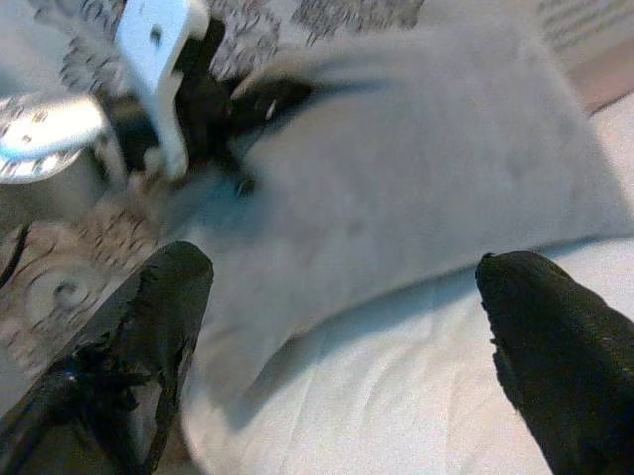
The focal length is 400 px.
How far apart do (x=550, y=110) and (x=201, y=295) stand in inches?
12.68

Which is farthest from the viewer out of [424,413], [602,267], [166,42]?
[602,267]

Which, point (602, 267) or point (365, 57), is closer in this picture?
point (365, 57)

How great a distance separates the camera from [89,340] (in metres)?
0.061

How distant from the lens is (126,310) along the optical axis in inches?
2.66

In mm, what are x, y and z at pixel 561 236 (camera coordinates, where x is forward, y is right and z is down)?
(343, 209, 2)

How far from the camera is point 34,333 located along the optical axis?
0.335 metres

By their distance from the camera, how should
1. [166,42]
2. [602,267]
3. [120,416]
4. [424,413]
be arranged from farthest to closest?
[602,267], [424,413], [166,42], [120,416]

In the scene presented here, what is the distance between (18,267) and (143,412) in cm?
33.5

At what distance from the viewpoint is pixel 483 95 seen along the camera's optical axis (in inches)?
11.92

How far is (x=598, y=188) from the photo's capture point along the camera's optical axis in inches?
13.16

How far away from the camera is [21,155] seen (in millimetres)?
199

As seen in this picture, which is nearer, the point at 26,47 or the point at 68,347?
the point at 68,347

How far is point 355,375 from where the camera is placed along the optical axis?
1.032 feet

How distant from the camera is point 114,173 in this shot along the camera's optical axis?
228mm

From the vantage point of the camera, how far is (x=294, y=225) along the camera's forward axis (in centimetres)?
27.5

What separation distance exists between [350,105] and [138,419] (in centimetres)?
25.4

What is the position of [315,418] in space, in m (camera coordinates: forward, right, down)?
(0.296, -0.002, 0.136)

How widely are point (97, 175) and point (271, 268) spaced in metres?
0.120

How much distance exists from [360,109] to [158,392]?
0.816 ft

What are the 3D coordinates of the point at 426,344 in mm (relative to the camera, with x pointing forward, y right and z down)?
(322, 87, 89)

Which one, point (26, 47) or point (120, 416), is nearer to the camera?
point (120, 416)

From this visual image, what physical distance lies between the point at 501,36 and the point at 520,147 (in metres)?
0.093
